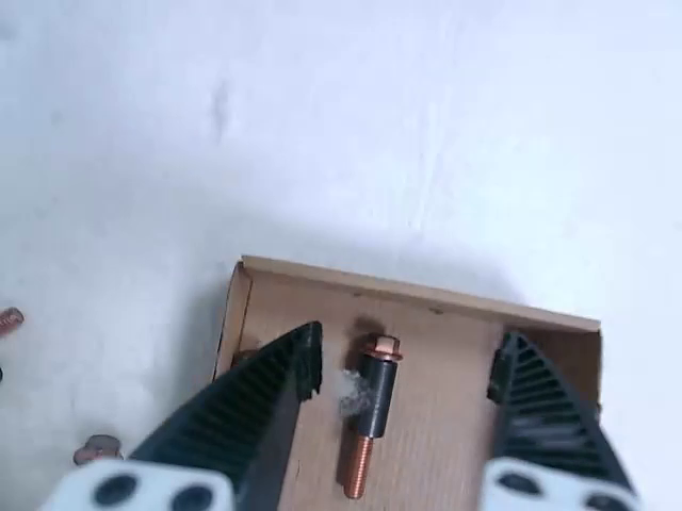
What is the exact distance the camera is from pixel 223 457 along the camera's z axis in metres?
0.082

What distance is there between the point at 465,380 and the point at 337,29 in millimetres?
190

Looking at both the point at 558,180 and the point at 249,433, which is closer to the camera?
the point at 249,433

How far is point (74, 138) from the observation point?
228mm

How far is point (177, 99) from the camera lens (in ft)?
0.770

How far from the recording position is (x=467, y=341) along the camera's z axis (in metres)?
0.245

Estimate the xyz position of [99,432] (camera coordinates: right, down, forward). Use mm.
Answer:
(-115, 81, 221)

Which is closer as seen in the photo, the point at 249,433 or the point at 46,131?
the point at 249,433

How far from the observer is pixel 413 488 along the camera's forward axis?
0.236m

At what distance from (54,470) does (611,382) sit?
0.904 feet

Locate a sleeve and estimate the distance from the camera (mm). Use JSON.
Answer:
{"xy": [372, 410], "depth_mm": 223}

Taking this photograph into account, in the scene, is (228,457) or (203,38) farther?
(203,38)

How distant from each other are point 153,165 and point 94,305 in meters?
0.071

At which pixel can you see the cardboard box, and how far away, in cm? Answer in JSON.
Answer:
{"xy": [415, 289], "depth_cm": 18.4}

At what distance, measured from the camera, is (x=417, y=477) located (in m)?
0.237

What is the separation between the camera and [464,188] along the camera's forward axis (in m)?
0.251

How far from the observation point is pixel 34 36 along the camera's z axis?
22.8 centimetres

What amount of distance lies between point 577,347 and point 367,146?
13.7 cm

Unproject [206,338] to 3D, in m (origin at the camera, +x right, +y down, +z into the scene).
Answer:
(-0.069, 0.039, 0.230)
